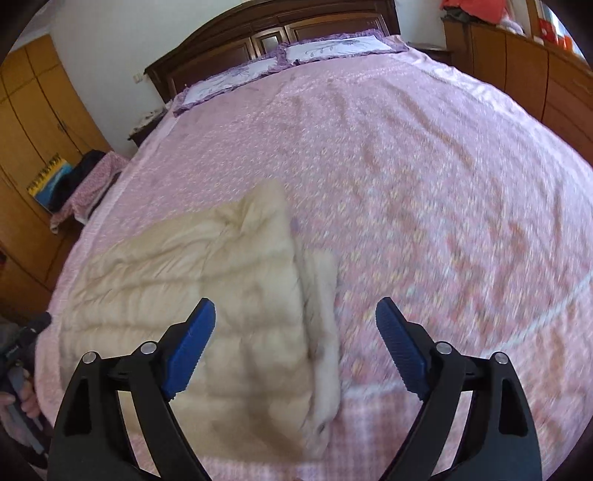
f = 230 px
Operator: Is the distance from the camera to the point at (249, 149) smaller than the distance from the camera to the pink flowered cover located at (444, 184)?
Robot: no
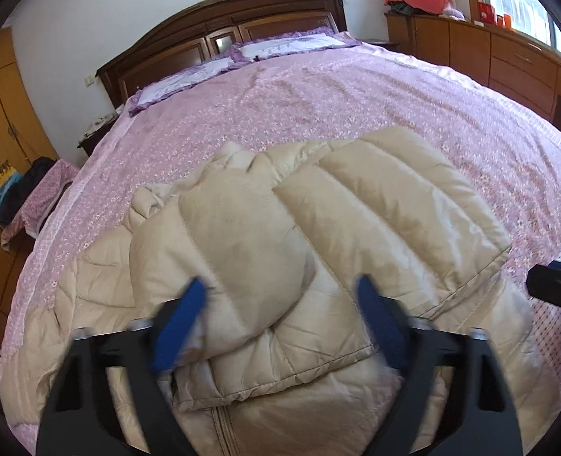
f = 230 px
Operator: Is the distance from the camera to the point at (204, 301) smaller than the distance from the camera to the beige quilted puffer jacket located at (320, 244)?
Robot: yes
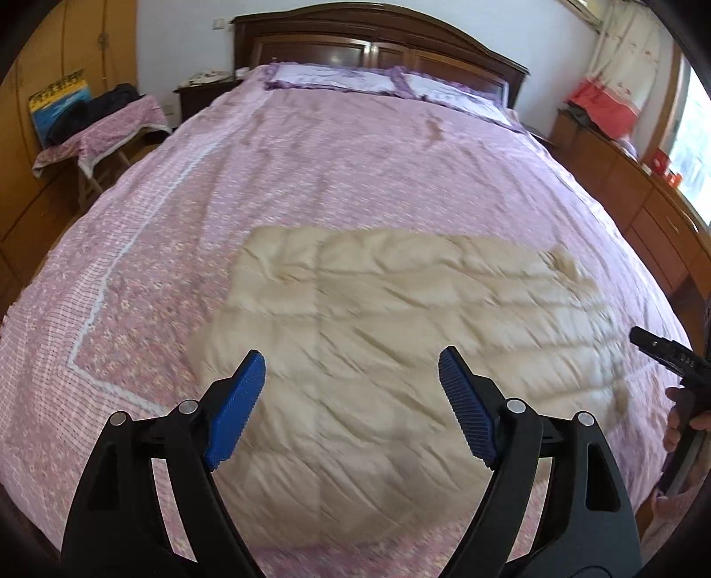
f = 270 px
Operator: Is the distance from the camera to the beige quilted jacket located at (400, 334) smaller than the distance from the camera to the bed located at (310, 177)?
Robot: yes
